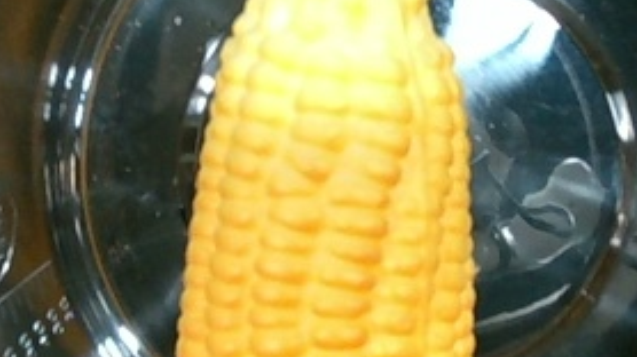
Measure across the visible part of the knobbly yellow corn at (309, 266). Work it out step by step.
True span ≈ 4.1 cm
Endpoints: (186, 266), (470, 266)
Span in the image = 470 - 186 = 284 px
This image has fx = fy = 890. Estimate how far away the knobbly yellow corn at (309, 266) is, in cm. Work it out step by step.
Depth = focal length · true span / span in the image = 890 · 4.1 / 284 = 12.8 cm
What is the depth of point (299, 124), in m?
0.117
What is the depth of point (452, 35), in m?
0.264
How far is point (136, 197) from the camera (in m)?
0.247
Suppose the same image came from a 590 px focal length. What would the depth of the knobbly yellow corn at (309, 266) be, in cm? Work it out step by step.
Depth = focal length · true span / span in the image = 590 · 4.1 / 284 = 8.5 cm
